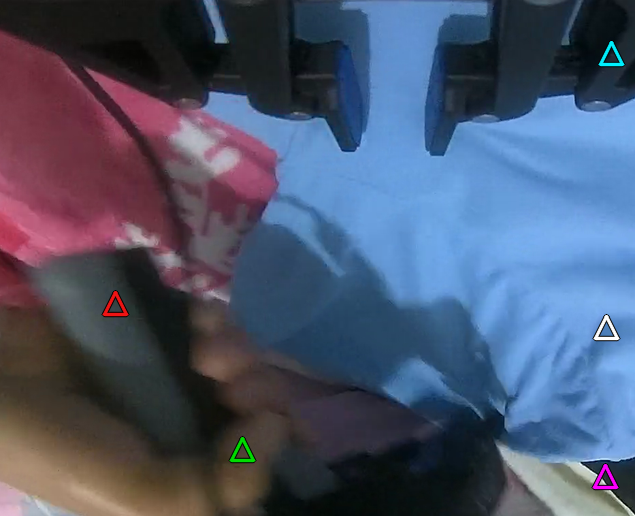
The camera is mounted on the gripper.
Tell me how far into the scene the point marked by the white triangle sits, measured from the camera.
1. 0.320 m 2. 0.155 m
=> 2
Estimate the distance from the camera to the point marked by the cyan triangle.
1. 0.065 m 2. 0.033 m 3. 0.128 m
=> 1
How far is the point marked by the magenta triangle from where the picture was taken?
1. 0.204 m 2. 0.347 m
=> 1
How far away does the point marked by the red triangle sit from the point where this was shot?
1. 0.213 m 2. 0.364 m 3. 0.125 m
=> 3
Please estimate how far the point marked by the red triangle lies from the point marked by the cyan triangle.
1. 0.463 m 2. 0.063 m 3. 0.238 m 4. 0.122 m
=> 4
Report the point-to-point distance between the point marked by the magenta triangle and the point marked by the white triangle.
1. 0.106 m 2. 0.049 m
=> 1
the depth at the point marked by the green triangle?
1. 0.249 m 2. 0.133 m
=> 2
